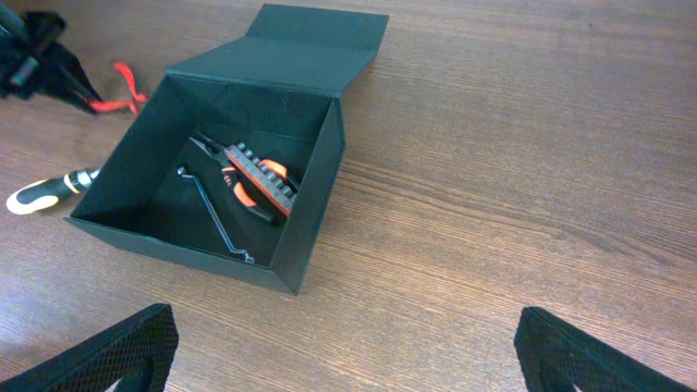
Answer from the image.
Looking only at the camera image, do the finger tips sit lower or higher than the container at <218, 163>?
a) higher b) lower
b)
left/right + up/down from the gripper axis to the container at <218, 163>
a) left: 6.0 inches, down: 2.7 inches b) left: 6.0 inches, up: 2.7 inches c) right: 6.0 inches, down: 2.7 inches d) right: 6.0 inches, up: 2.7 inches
a)
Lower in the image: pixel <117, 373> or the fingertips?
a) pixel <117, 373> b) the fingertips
a)
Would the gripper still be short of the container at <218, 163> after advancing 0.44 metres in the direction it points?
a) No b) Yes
a)
